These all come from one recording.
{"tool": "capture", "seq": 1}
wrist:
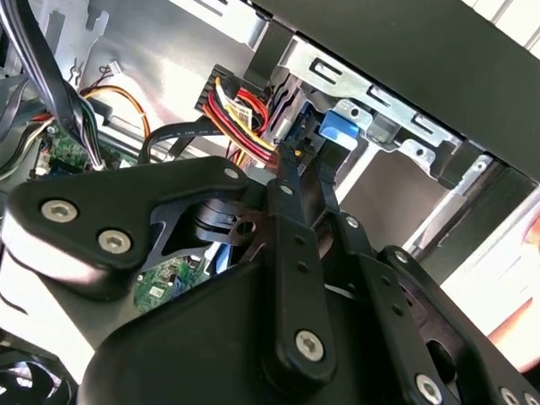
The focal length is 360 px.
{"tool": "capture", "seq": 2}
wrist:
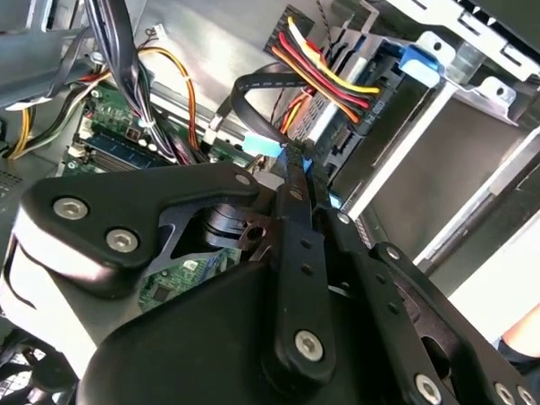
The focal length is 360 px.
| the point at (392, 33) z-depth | 154 mm |
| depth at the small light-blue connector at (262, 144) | 162 mm |
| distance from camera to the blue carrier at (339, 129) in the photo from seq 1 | 147 mm |
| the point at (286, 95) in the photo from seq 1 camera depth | 206 mm |
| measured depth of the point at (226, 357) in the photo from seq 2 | 63 mm |
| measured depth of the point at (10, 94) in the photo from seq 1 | 213 mm |
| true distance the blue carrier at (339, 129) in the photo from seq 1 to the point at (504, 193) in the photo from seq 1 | 76 mm |
